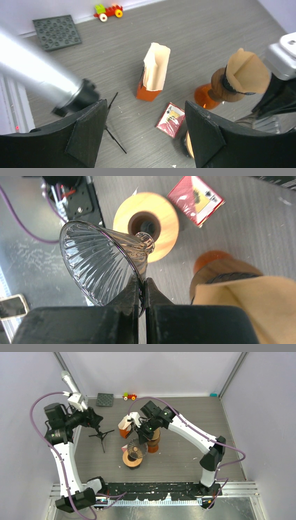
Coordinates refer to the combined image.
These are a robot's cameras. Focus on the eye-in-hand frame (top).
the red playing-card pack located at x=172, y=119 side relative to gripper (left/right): right
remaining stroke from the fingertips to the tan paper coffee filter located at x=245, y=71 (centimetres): 18.4
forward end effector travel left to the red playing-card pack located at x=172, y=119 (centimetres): 14.0
